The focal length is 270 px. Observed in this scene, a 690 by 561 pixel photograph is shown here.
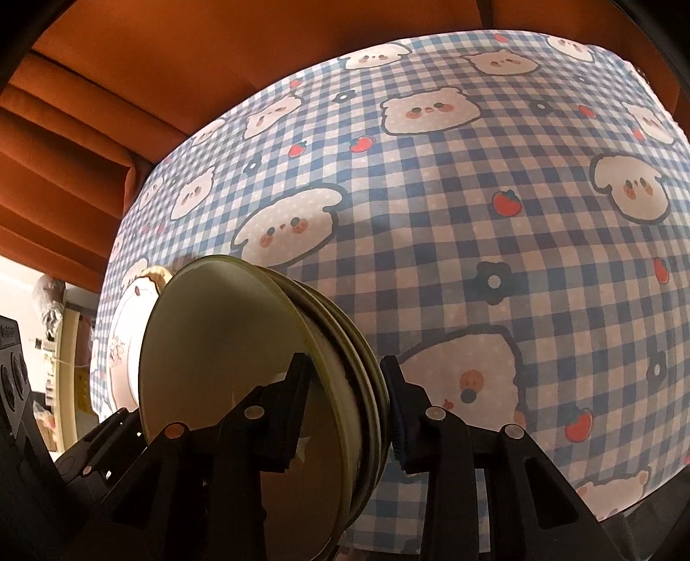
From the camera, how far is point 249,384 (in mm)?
133

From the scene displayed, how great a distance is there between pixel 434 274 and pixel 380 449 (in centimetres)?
11.7

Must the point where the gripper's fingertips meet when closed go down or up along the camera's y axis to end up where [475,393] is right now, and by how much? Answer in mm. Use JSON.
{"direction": "down", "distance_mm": 21}

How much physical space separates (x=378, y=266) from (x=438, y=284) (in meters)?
0.044

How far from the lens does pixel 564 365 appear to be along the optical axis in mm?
116

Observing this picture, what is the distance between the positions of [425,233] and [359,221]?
5.3 centimetres

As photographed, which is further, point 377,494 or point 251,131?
point 251,131

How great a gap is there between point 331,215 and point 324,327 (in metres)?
0.142

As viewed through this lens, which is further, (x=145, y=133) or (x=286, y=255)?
(x=145, y=133)

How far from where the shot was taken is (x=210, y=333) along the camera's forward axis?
0.406ft

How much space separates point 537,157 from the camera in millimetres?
153

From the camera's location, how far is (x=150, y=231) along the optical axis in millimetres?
364

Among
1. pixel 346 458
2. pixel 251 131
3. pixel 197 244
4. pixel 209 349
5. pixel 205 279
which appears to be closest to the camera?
pixel 346 458

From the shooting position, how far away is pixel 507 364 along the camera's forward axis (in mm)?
133

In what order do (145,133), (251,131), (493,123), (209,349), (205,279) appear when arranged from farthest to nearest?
(145,133), (251,131), (493,123), (209,349), (205,279)

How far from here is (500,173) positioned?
0.164m

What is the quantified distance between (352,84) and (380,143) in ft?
0.471

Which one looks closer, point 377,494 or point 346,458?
point 346,458

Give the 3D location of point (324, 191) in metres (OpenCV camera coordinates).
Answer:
(-0.016, -0.092, 0.222)

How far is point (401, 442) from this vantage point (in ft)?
0.227

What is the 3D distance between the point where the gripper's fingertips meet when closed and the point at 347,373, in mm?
43

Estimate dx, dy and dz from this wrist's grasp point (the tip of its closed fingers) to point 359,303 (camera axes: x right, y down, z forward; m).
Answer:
(0.010, -0.031, 0.051)

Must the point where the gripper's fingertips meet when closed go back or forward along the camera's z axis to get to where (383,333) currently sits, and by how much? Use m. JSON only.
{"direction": "forward", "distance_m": 0.039}

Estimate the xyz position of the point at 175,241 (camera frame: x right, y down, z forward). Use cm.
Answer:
(-23.0, -7.4, 30.7)

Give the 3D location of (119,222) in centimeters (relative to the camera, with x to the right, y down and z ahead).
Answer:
(-58.6, -19.3, 49.2)

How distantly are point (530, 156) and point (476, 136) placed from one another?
0.168 feet

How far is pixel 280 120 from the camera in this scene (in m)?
0.292
